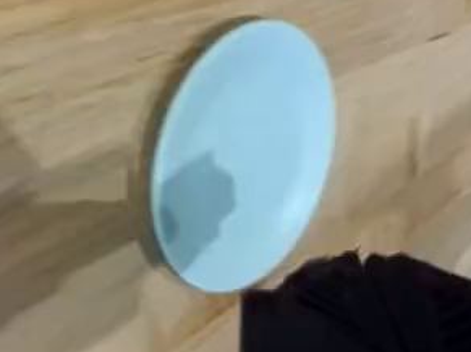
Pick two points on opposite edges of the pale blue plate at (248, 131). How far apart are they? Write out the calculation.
True size ≈ 11.3 cm
Opposite edges: (209, 291), (276, 21)
Apparent size = √((276 − 209)² + (291 − 21)²) = 278 px
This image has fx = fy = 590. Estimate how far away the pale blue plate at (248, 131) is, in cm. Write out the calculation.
Depth = focal length × true size ÷ apparent size = 590 × 11.3 ÷ 278 = 24.0 cm
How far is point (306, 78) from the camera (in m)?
0.256
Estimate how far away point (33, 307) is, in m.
0.194
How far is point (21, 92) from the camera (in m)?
0.169
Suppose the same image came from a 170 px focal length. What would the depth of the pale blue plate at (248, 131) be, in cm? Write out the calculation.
Depth = focal length × true size ÷ apparent size = 170 × 11.3 ÷ 278 = 6.9 cm
